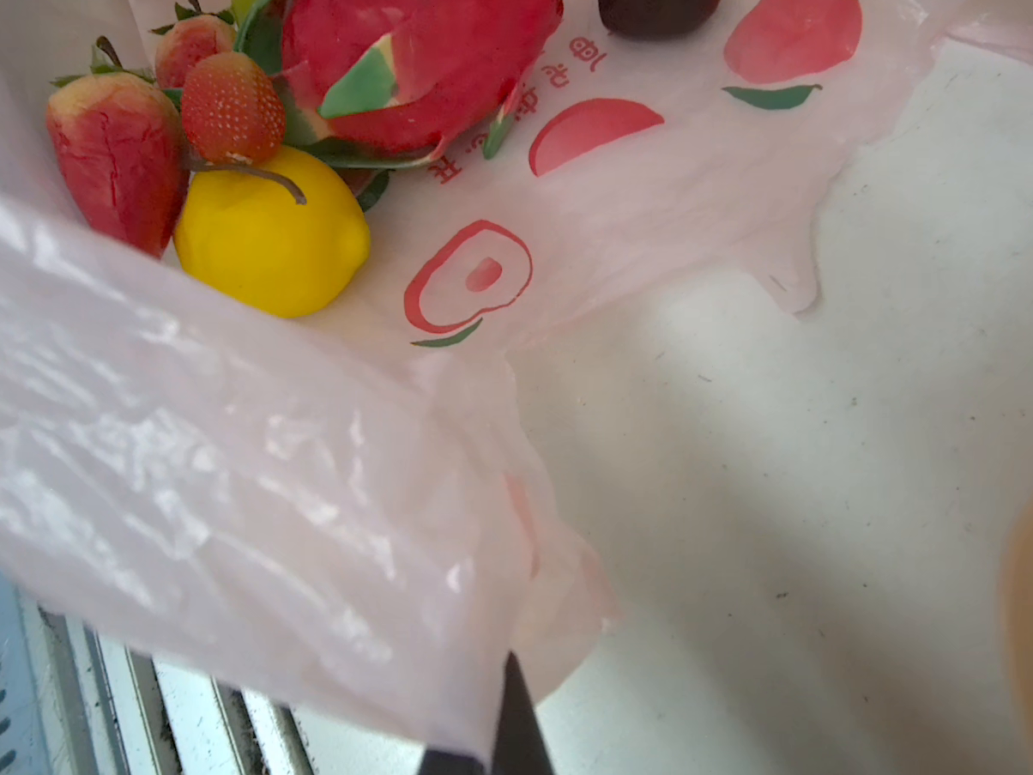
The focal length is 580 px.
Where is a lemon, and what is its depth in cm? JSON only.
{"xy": [268, 250], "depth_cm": 22.3}
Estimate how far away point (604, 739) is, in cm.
18.2
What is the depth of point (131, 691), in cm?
23.2
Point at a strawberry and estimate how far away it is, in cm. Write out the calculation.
Position in the image: (227, 99)
Endpoints: (182, 108), (282, 108)
Apparent size = 282 − 182 = 100 px
Real size ≈ 3.5 cm
Distance from the camera = focal length × real size / apparent size = 580 × 3.5 / 100 = 20.3 cm
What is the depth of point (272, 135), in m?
0.213
